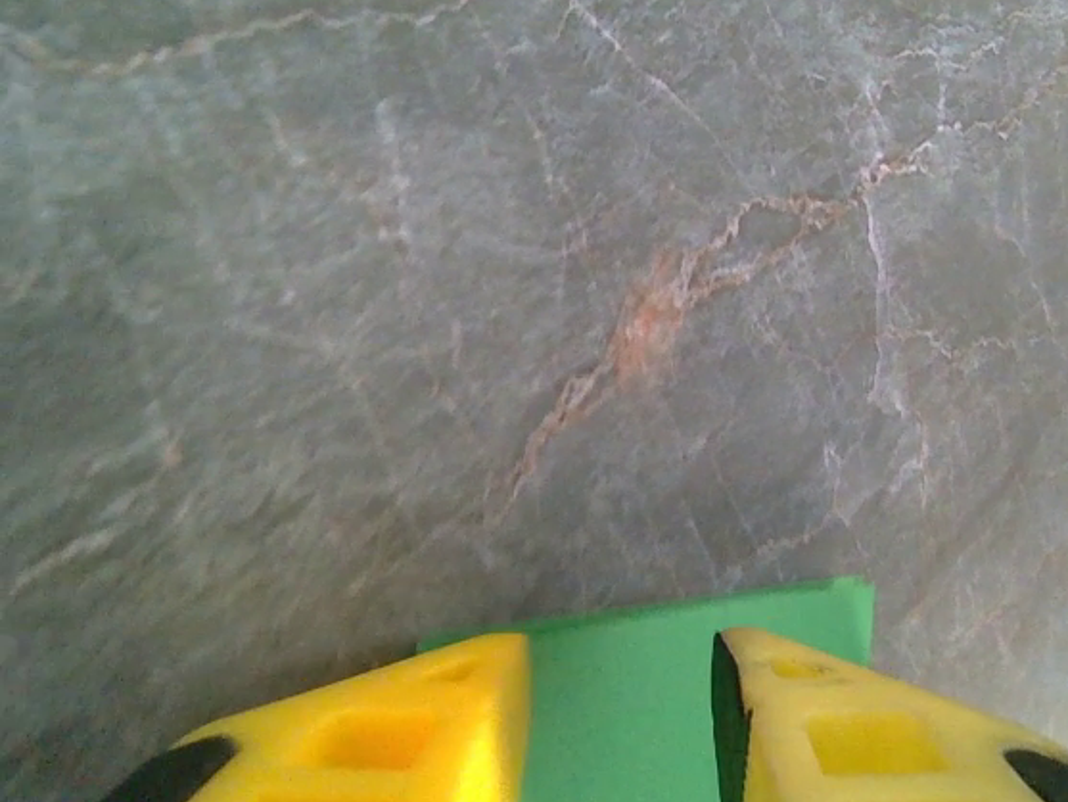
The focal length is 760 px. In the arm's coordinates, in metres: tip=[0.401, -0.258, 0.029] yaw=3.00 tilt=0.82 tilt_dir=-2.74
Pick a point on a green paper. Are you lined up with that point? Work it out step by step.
Green paper: pixel (620, 772)
Going straight down, the gripper lands at: (556, 643)
Gap right in the picture ~ 0.011 m
Gap up in the picture ~ -0.023 m
Picture right, in the arm's axes = (cos(yaw), sin(yaw)) = (cos(3.00), sin(3.00)) = (-0.990, 0.141)
Picture up, in the arm's axes = (-sin(yaw), cos(yaw)) = (-0.141, -0.990)
Move = gap right * picture right + gap up * picture up = 0.011 * (-0.990, 0.141) + (-0.023) * (-0.141, -0.990) = (-0.008, 0.024) m
Goal = tip + move = (0.401, -0.258) + (-0.008, 0.024) = (0.393, -0.234) m
Distance to move = sqrt((-0.008)**2 + 0.024**2) = 0.025 m
Lined up (within 0.02 m)? 0.025 >= 0.02, so no
